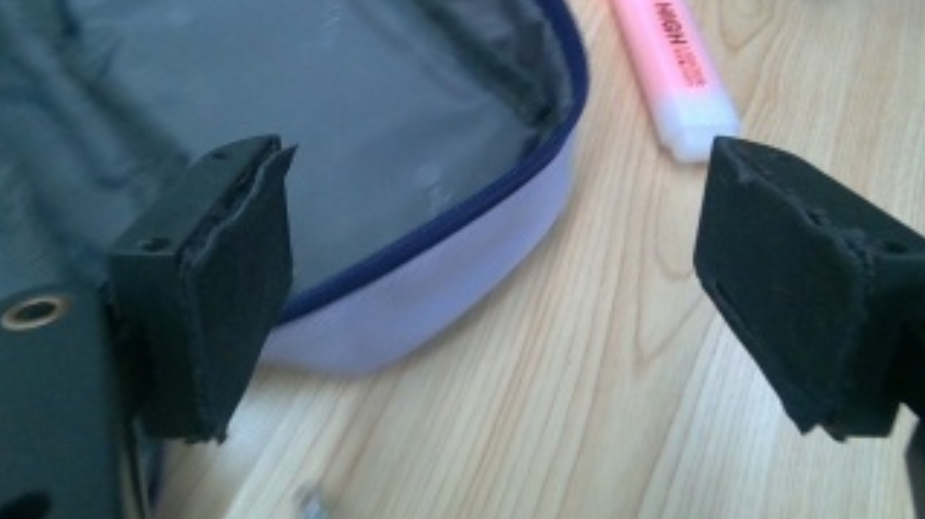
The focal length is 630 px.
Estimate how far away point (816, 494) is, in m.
0.161
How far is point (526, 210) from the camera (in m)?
0.157
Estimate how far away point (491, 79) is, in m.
0.194
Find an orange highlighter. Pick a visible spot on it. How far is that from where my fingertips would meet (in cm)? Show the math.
Where the fingertips would meet: pixel (511, 200), depth ≈ 11.2 cm
Orange highlighter: pixel (691, 108), depth ≈ 19.8 cm
Forward = object depth - fingertip depth = 19.8 - 11.2 = 8.6 cm
Right of the fingertips ≈ 6.5 cm
Down from the fingertips ≈ -2.7 cm
Distance = √(forward² + right² + down²) = √(8.6² + 6.5² + (-2.7)²) = 11.1 cm
